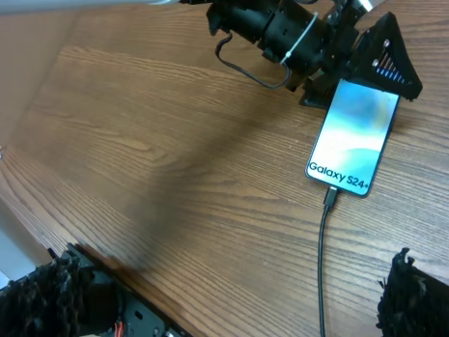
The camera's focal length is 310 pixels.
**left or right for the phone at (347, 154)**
right

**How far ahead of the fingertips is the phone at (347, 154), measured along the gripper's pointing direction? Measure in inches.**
10.4 inches

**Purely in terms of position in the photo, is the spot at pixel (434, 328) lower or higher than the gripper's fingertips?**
lower

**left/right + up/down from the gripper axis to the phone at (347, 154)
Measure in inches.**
right by 5.0 inches, down by 2.8 inches

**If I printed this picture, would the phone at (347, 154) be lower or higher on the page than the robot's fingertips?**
higher

